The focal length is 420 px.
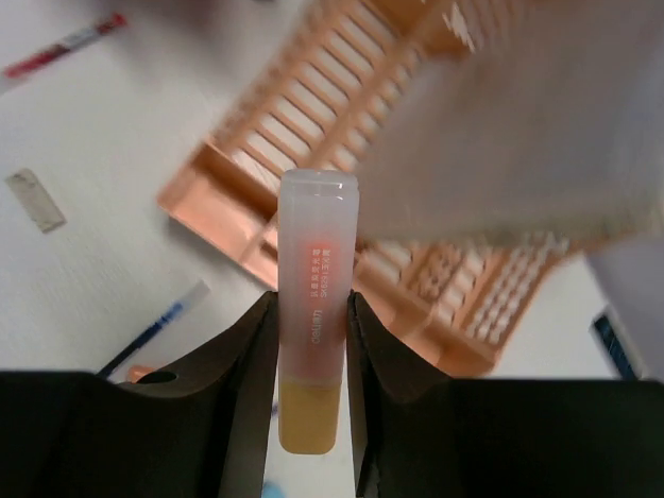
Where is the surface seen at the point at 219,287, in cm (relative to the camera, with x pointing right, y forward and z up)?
(-11.1, 40.9, -3.8)

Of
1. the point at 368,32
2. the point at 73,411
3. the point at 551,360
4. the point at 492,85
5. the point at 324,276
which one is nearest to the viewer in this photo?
the point at 73,411

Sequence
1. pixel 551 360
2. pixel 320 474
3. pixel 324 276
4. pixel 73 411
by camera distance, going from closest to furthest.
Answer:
pixel 73 411, pixel 324 276, pixel 320 474, pixel 551 360

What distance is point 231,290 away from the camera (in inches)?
16.18

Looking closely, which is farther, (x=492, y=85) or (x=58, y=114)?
(x=58, y=114)

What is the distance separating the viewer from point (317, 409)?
148mm

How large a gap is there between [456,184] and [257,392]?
8.28 inches

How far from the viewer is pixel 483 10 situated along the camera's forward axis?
39.5 cm

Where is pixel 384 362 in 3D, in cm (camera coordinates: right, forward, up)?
(1.1, 8.5, -2.3)

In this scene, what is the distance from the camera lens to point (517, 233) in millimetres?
207

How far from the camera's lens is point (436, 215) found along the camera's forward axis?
266 mm

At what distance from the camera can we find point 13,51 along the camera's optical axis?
14.61 inches

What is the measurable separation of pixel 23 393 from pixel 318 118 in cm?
43.1

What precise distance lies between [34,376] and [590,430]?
0.044m

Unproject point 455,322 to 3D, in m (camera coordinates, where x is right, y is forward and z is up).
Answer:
(0.133, 0.446, -0.079)

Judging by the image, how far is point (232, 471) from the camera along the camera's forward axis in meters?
0.073

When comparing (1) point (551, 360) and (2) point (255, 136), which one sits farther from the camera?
(1) point (551, 360)

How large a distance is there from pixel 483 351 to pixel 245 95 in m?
0.343

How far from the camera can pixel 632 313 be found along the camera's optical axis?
20.75 inches

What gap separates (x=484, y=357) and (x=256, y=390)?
341 millimetres

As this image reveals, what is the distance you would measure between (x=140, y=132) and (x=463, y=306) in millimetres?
376

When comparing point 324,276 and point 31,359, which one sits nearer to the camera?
point 324,276

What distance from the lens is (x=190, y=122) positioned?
0.408 meters
